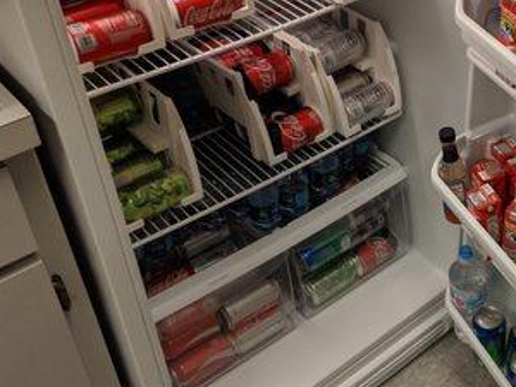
**Question:** how about the coca-cola can seen at (109, 35), is it farther than 2 feet from the camera
Return a boolean.
**Answer:** true

**Question:** How far is the plastic storage bin seen at (350, 251) from me, looking through this camera? (in feet) No need to be exact. Write numbers in words.
**Answer:** seven feet

**Question:** Which one is deeper in the image, the point at (399, 135) or the point at (236, 73)?
**Answer:** the point at (399, 135)

**Question:** I'd like the distance from the camera to the point at (386, 301). (in feet) No need to be exact. Write numbers in words.
**Answer:** six feet

**Question:** Say whether the point at (300, 122) is located less than 3 feet from the camera that shot this. Return a boolean.
**Answer:** false

**Question:** What is the direct line distance between the point at (300, 122) and the point at (399, 135)? (in feet) No need to be exact. Write numbers in words.
**Answer:** one foot

